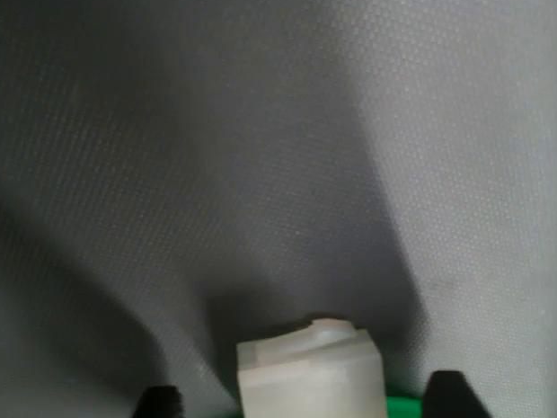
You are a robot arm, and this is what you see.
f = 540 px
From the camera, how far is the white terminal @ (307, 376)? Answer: 10.1 centimetres
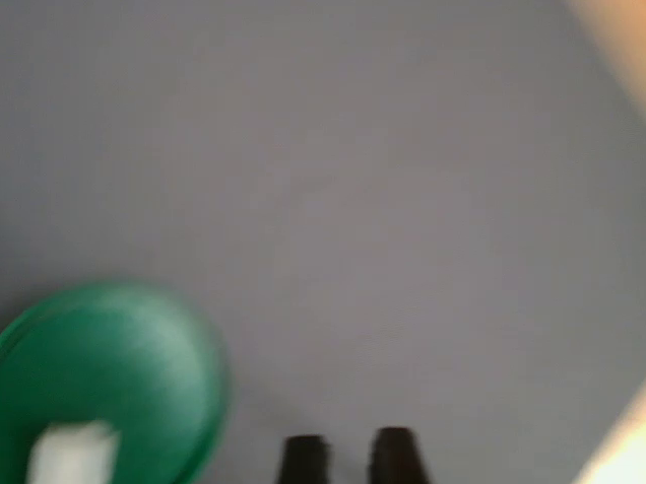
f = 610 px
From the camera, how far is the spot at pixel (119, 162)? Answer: 22.8 centimetres
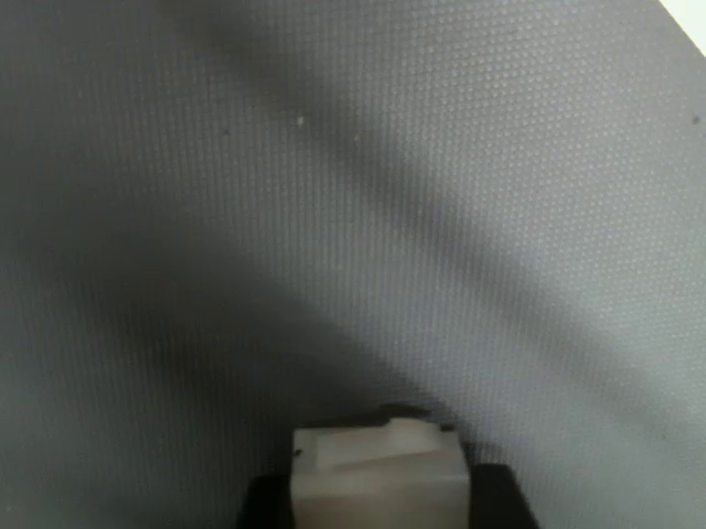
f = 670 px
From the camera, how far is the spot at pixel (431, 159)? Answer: 9.6 centimetres
